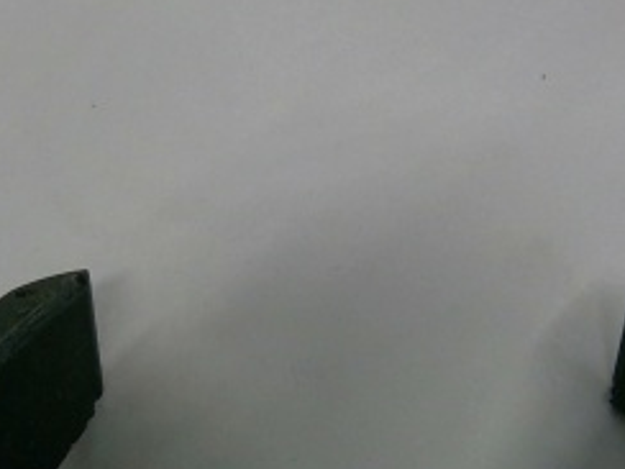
- Camera distance of the spot at pixel x=259, y=403 (inches)? Use a full sentence.
- From where the picture was taken, the spot at pixel x=259, y=403 is about 3.9 in away.
- Which is further off, the spot at pixel x=421, y=395 or the spot at pixel x=603, y=139? Use a full sentence.
- Of the spot at pixel x=421, y=395 and the spot at pixel x=603, y=139, the camera is farther from the spot at pixel x=603, y=139.
- I'd like to know which is nearer the camera: the spot at pixel x=587, y=24 or the spot at pixel x=367, y=362. Use a full sentence.
- In this photo, of the spot at pixel x=587, y=24 and the spot at pixel x=367, y=362, the one closer to the camera is the spot at pixel x=367, y=362.
- Estimate how far from the lens the spot at pixel x=98, y=144 is. Use inches. Use a full sentence.
- From the lens, the spot at pixel x=98, y=144 is about 5.0 in away.
- depth from camera for the spot at pixel x=190, y=29
Use inches. Use a full sentence.
- From the viewpoint of this photo, the spot at pixel x=190, y=29 is 5.7 in away.
